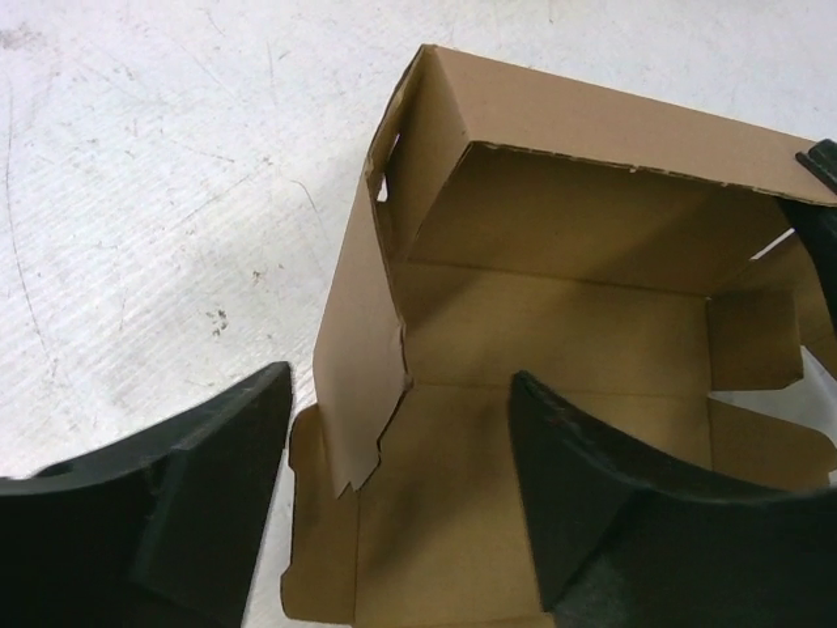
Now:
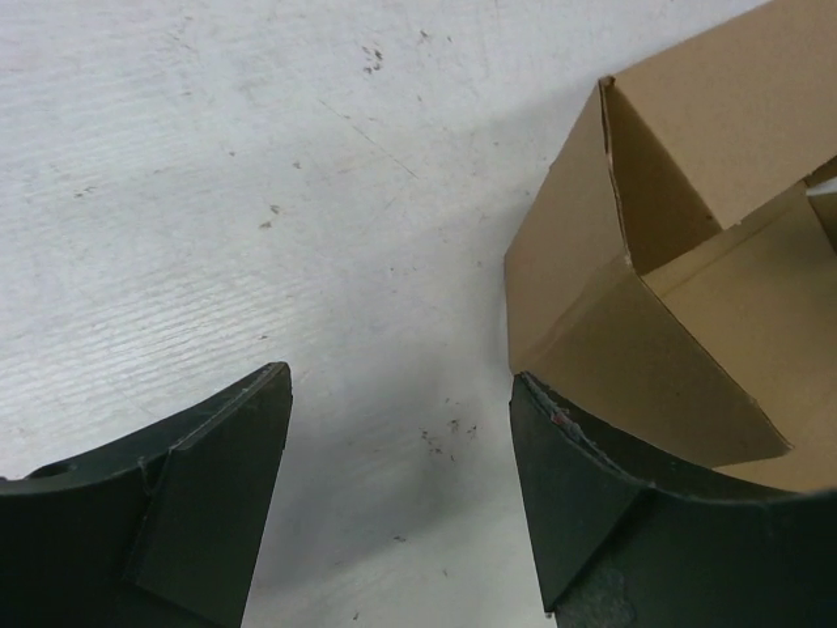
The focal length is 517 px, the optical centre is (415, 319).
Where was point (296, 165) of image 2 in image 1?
hidden
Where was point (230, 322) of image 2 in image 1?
hidden
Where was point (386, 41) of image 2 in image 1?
[224, 297]
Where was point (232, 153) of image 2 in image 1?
hidden
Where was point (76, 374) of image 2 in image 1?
out of view
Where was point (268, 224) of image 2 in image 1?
hidden
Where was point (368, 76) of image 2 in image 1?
[217, 338]
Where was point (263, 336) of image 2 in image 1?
hidden
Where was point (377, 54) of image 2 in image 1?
[220, 314]
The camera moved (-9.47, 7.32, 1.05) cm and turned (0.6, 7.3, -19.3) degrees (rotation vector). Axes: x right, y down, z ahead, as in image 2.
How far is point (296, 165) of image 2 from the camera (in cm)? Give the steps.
Same point in image 1: hidden, so can't triangulate
Depth ≈ 19.0 cm
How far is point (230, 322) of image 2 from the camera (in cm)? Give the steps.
Same point in image 1: hidden, so can't triangulate
Depth ≈ 17.5 cm
